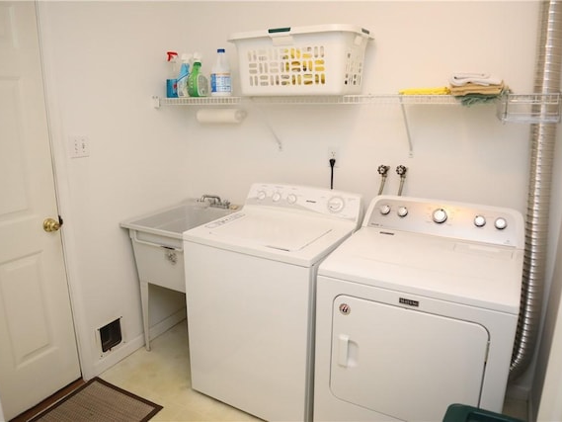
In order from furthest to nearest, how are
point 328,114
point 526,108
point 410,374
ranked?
point 328,114
point 526,108
point 410,374

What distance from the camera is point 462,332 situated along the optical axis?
4.75ft

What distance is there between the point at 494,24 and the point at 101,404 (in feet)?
8.84

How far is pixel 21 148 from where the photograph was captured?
1.90 metres

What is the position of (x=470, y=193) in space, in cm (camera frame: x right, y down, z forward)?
(95, -9, 208)

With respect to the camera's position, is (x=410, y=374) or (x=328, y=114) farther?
(x=328, y=114)

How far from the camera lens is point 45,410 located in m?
2.10

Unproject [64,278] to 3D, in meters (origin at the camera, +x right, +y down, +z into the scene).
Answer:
(-1.16, 0.36, 2.18)

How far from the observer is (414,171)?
218cm

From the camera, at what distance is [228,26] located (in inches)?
99.3

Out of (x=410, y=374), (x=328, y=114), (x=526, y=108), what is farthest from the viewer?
(x=328, y=114)

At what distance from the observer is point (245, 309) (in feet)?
6.17

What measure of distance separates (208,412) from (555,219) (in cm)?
194

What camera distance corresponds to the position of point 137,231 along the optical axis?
7.88ft

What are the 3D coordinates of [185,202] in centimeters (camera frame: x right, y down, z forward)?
(-67, -6, 286)

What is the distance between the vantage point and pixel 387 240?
190cm

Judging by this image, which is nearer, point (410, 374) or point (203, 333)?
point (410, 374)

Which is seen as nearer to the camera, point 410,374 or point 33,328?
point 410,374

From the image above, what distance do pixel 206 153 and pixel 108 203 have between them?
0.76m

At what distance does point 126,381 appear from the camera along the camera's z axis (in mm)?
2330

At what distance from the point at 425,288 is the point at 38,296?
1.85 metres

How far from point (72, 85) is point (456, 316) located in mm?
2035

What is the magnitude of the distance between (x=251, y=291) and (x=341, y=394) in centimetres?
58
